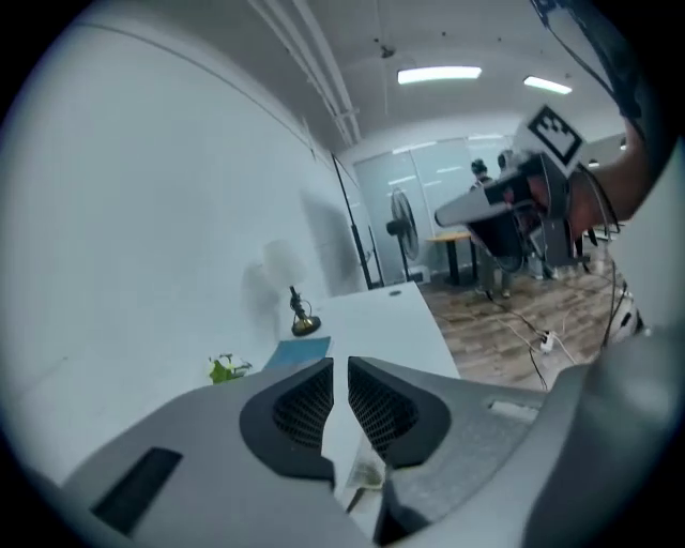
(1) Which one is deeper in the image, point (425,157) or point (471,344)?
Solution: It's point (425,157).
(2) Would you say point (456,168) lies more than 0.89 m from where the camera is?
Solution: yes
(3) Looking at this photo, what's the depth of point (351,234)? Round it.
Solution: I'd say 2.4 m.
(4) I want to know how far point (353,345) is from the camera. Round it.
Solution: Roughly 0.5 m from the viewpoint.
